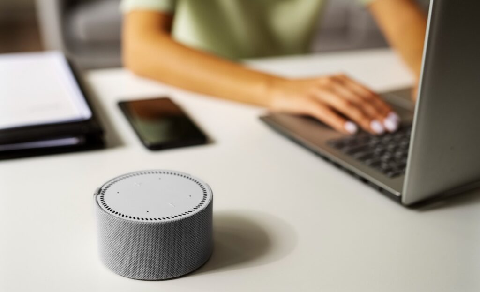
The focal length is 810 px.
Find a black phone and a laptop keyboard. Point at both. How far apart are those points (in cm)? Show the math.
Black phone: at (161, 123), depth ≈ 95.9 cm
Laptop keyboard: at (378, 150), depth ≈ 88.4 cm
Offset in the image plane ≈ 24.6 cm
Depth offset = 95.9 - 88.4 = 7.5 cm
Straight-line distance = √(offset in the image plane² + depth offset²) = √(24.6² + 7.5²) = 25.7 cm
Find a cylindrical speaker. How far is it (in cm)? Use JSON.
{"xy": [154, 224], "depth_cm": 67.9}
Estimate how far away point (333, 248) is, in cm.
74.2
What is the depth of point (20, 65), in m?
1.068
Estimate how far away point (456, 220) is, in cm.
78.6
